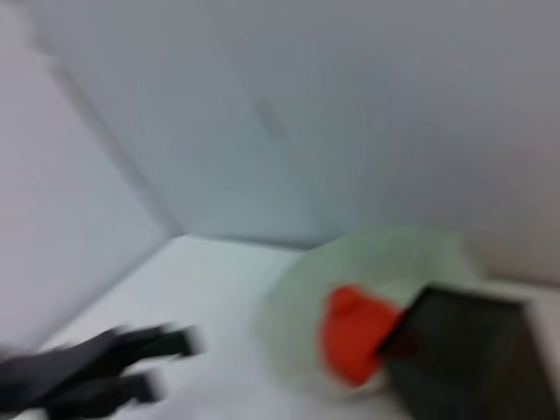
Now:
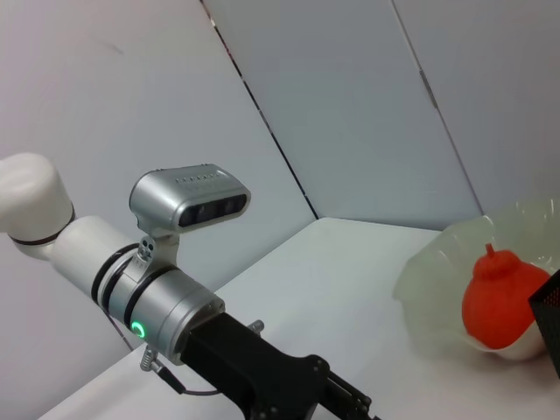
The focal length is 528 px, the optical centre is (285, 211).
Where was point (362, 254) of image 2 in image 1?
[222, 278]
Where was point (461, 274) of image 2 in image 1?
[315, 303]
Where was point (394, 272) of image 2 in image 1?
[253, 298]
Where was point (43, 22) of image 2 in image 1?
out of view
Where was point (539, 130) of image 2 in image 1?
[377, 161]
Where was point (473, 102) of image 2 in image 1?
[317, 132]
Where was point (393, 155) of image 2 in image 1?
[246, 177]
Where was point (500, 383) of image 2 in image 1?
out of view
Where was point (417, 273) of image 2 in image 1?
[274, 308]
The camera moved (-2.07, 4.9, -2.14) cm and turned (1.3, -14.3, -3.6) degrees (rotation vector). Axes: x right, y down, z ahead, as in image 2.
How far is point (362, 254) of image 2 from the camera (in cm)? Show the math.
Match in image 1: (222, 278)
Lens distortion: small
With the camera's turn undone = (222, 278) rotated by (-1.3, 14.3, 3.6) degrees = (350, 290)
Parallax in y = 290 - 254 = 36 px
Pixels from centre = 290 - 211 = 79 px
Depth = (focal length * move down - pixels from centre * move ahead) / parallax = (528 * 4.9 - 79 * (-2.14)) / 36 = (2587.2 - (-169.06)) / 36 = 2756.26 / 36 = 76.6 cm
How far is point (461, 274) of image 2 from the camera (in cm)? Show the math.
Match in image 1: (315, 303)
Lens distortion: small
With the camera's turn undone = (315, 303) rotated by (-1.3, 14.3, 3.6) degrees = (446, 326)
Parallax in y = 326 - 274 = 52 px
Pixels from centre = 326 - 211 = 115 px
Depth = (focal length * move down - pixels from centre * move ahead) / parallax = (528 * 4.9 - 115 * (-2.14)) / 52 = (2587.2 - (-246.1)) / 52 = 2833.3 / 52 = 54.5 cm
